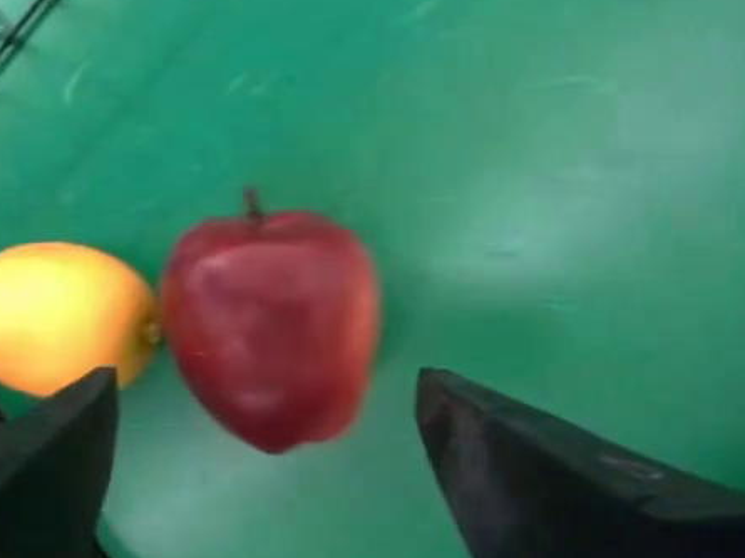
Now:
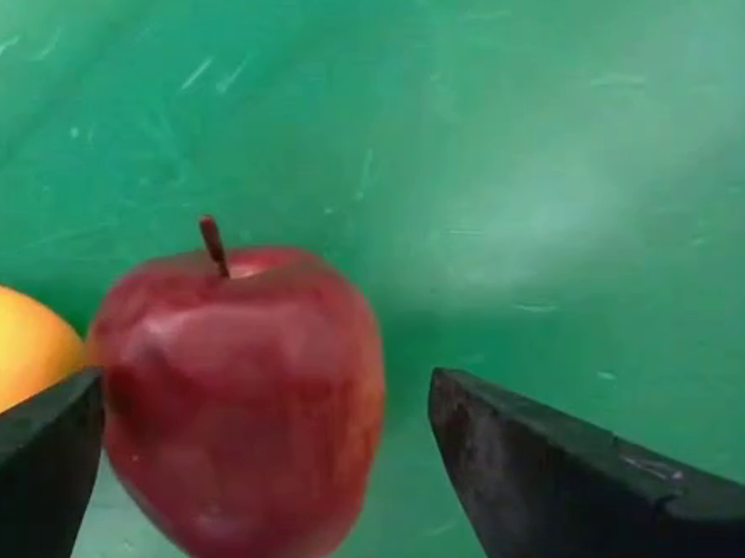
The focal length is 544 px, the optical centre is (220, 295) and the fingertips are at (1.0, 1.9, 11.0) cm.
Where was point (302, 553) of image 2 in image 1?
[315, 432]
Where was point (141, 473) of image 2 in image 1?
[201, 366]
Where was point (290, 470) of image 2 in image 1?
[306, 363]
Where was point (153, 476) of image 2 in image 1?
[213, 368]
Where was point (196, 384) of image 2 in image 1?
[245, 299]
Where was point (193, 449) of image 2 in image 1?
[243, 346]
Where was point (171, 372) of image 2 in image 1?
[223, 291]
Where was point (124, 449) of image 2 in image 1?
[190, 350]
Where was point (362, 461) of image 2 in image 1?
[361, 358]
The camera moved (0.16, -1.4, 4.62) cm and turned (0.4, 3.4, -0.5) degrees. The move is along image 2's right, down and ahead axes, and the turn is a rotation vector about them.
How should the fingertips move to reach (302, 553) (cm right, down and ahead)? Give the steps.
Same point in image 1: (315, 432)
Lens distortion: small
With the camera's turn undone = (315, 432) rotated by (-0.4, -3.4, 0.5) degrees = (281, 436)
Shift in y = 436 − 553 = -117 px
Pixels from centre = 436 − 295 = 141 px
Depth = (focal length × move down − pixels from centre × move ahead) / shift = (544 × (-1.4) − 141 × 4.62) / (-117) = (-761.6 − 651.42) / (-117) = -1413.02 / (-117) = 12.1 cm
Right of the camera = (x − centre x) × depth / focal length = (302 − 220) × 12.1 / 544 = 1.8 cm
Down from the camera = (y − centre y) × depth / focal length = (553 − 295) × 12.1 / 544 = 5.7 cm
Offset = (right, down, depth) − fingertips = (1.8, 5.7, 12.1) − (1.0, 1.9, 11.0) = (0.8, 3.8, 1.1) cm
Between the fingers? no
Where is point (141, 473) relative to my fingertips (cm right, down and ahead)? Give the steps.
Same point in image 1: (201, 366)
Lens distortion: small
With the camera's turn undone = (201, 366) rotated by (-0.4, -3.4, 0.5) degrees = (168, 370)
Shift in y = 370 − 473 = -103 px
Pixels from centre = 370 − 295 = 75 px
Depth = (focal length × move down − pixels from centre × move ahead) / shift = (544 × (-1.4) − 75 × 4.62) / (-103) = (-761.6 − 346.5) / (-103) = -1108.1 / (-103) = 10.8 cm
Right of the camera = (x − centre x) × depth / focal length = (141 − 220) × 10.8 / 544 = -1.6 cm
Down from the camera = (y − centre y) × depth / focal length = (473 − 295) × 10.8 / 544 = 3.5 cm
Offset = (right, down, depth) − fingertips = (-1.6, 3.5, 10.8) − (1.0, 1.9, 11.0) = (-2.6, 1.6, -0.2) cm
Between the fingers? maybe
